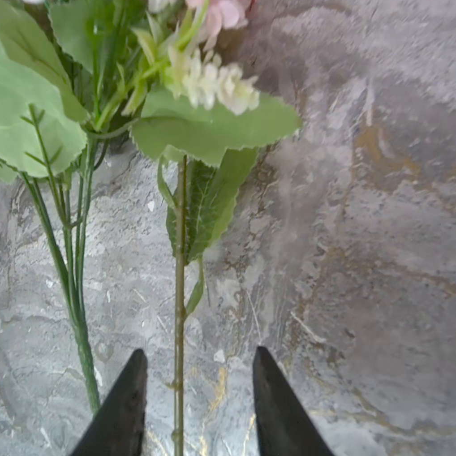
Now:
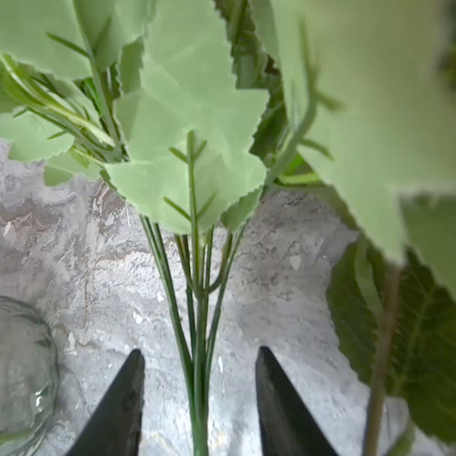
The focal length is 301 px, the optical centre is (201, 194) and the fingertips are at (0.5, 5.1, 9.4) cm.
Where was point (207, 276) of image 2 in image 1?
[68, 214]
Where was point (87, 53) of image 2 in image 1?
out of view
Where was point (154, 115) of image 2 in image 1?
[2, 94]
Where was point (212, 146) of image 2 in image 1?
[48, 113]
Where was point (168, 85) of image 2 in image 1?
[3, 73]
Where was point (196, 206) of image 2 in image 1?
[47, 155]
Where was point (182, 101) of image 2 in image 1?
[18, 83]
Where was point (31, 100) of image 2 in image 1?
out of view
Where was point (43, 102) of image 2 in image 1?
out of view
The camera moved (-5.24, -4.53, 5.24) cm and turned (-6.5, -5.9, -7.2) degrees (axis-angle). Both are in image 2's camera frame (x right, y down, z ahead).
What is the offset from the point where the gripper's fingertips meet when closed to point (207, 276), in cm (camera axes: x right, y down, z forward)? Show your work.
In image 1: (68, 214)
Lens distortion: small
With the camera's turn undone = (68, 214) rotated by (6.5, 5.9, 7.2) degrees = (104, 165)
Shift in y = 165 - 276 = -111 px
Pixels from centre = 165 - 194 = -29 px
Depth = (focal length * move down - pixels from centre * move ahead) / shift = (301 * (-4.53) - (-29) * 5.24) / (-111) = (-1363.53 - (-151.96)) / (-111) = -1211.57 / (-111) = 10.9 cm
Right of the camera ≈ 0.2 cm
Down from the camera ≈ 2.8 cm
Offset = (right, down, depth) - fingertips = (0.2, 2.8, 10.9) - (0.5, 5.1, 9.4) = (-0.3, -2.3, 1.5) cm
Between the fingers? no
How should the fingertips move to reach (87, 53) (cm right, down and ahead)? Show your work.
In image 1: out of view, so can't triangulate
Estimated depth ≈ 8.1 cm
Right of the camera ≈ -3.1 cm
Down from the camera ≈ -3.6 cm
Offset = (right, down, depth) - fingertips = (-3.1, -3.6, 8.1) - (0.5, 5.1, 9.4) = (-3.6, -8.7, -1.3) cm
Between the fingers? no
